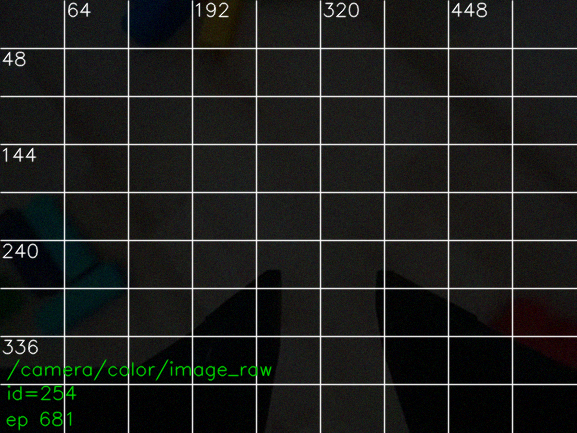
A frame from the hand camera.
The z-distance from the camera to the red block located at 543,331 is 0.245 meters.
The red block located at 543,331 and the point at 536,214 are 0.084 meters apart.
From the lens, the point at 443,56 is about 0.303 meters away.
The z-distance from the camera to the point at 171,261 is 0.311 meters.
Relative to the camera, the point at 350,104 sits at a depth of 0.308 meters.
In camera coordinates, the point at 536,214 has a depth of 0.280 meters.
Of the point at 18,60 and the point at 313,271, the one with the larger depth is the point at 18,60.
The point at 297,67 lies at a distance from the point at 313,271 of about 0.164 meters.
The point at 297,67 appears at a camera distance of 0.318 meters.
